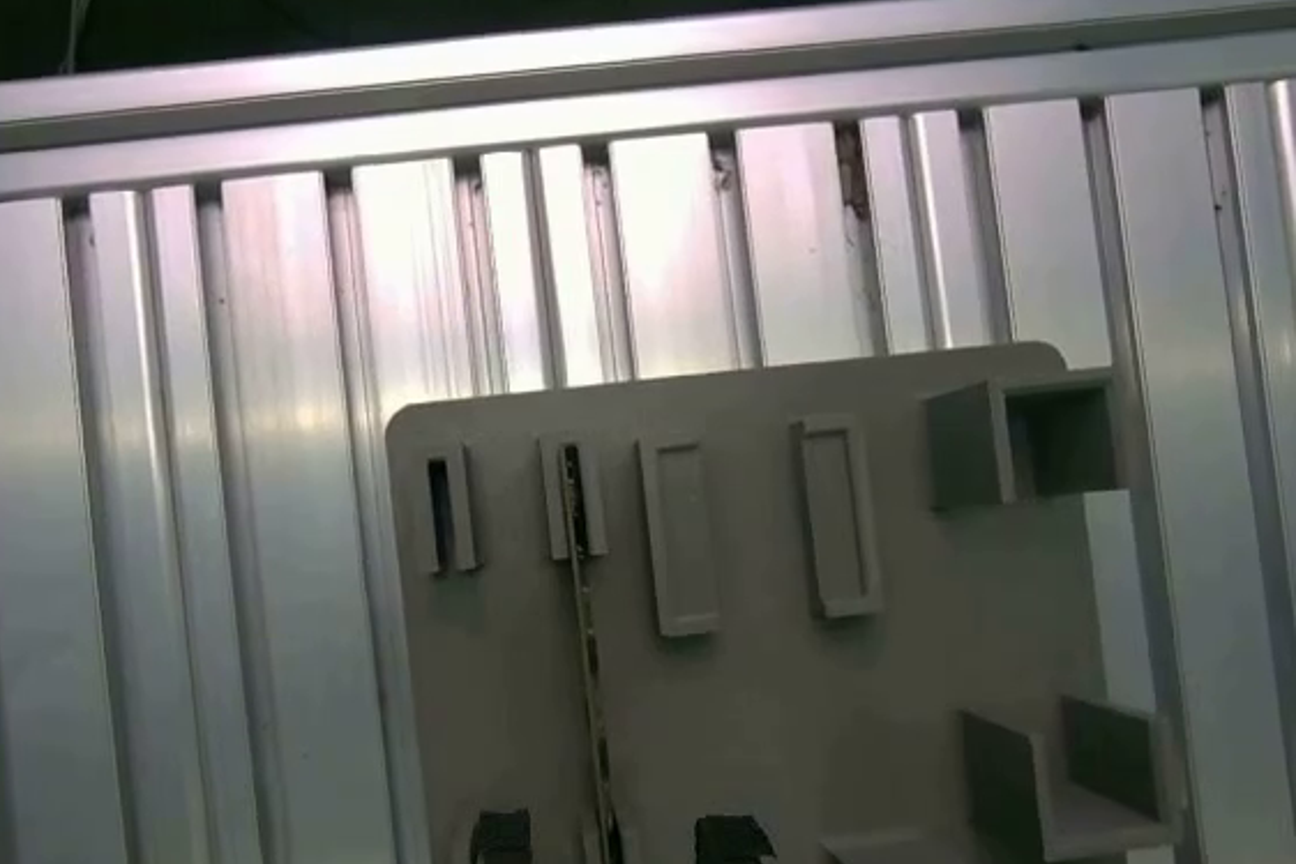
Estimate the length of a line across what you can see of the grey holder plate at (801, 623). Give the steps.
Real span: about 20.4 cm
Opposite edges: (421, 737), (1099, 659)
Span in the image = sqrt((1099 - 421)^2 + (737 - 659)^2) = 682 px
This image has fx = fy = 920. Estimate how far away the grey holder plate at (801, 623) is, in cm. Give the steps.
Distance from the camera = focal length * real span / span in the image = 920 * 20.4 / 682 = 27.5 cm
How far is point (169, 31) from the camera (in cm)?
107.9
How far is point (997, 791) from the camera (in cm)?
25.4
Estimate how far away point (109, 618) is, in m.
0.27
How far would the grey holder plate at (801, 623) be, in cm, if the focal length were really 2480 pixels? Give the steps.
Distance from the camera = focal length * real span / span in the image = 2480 * 20.4 / 682 = 74.2 cm
